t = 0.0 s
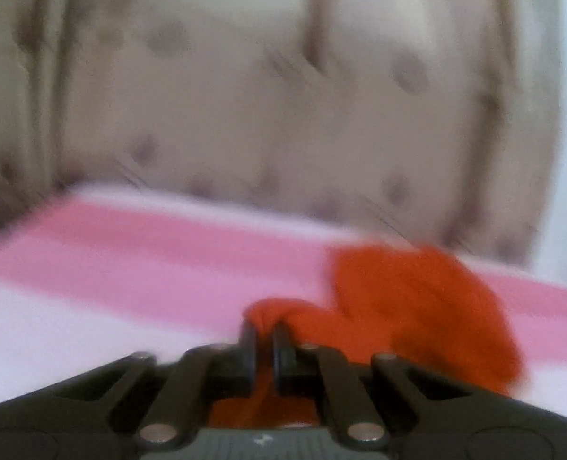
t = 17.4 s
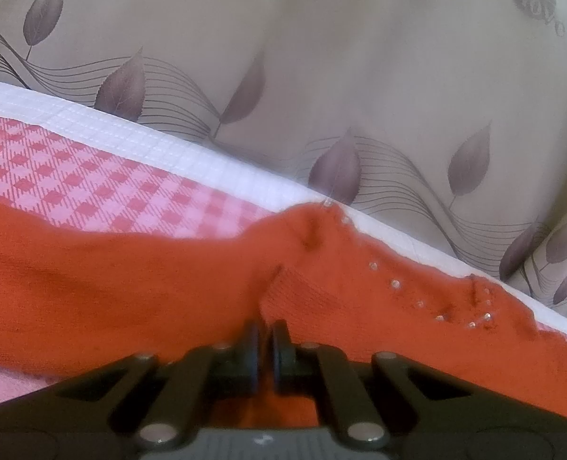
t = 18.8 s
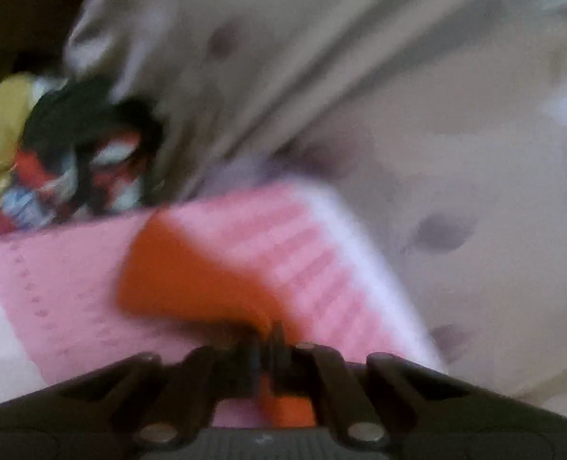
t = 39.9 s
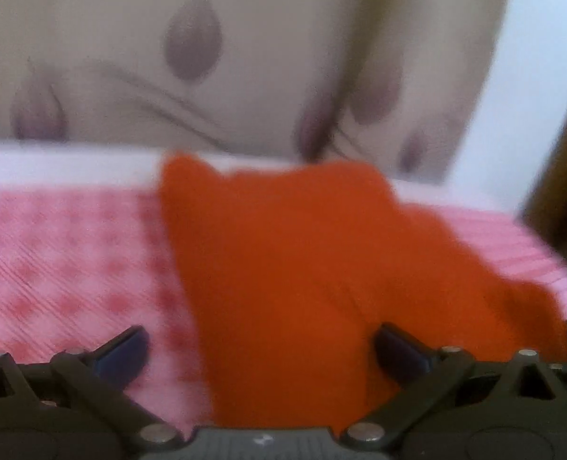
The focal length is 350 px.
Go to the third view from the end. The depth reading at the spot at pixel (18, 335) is 9 cm.
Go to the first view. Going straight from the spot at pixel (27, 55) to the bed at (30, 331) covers 57 cm.
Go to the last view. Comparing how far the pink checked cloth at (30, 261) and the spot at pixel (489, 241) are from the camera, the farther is the spot at pixel (489, 241).
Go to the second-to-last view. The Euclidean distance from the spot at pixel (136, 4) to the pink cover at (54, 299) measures 55 cm.
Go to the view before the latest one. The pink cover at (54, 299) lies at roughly 10 cm from the camera.
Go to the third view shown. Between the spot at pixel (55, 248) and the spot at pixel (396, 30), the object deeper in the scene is the spot at pixel (396, 30).
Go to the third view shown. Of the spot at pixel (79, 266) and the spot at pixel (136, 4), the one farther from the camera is the spot at pixel (136, 4).
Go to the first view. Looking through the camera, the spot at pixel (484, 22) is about 53 cm away.
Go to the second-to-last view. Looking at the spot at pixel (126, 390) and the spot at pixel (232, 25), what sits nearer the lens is the spot at pixel (126, 390).
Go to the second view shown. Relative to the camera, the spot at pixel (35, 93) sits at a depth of 29 cm.
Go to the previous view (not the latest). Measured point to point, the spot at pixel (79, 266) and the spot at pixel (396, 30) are 34 cm apart.
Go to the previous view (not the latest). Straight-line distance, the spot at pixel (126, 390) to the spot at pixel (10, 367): 5 cm.
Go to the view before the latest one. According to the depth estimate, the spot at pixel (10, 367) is 8 cm from the camera.
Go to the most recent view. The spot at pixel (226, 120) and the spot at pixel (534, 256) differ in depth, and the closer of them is the spot at pixel (226, 120).
